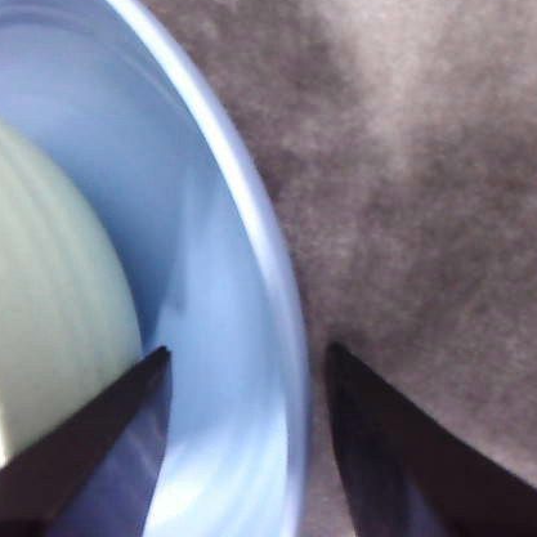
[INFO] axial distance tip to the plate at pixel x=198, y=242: 1.4 centimetres.
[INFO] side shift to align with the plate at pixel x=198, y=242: Left: 1.2 centimetres.
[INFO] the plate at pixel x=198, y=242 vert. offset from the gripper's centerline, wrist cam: Up: 2.3 centimetres.
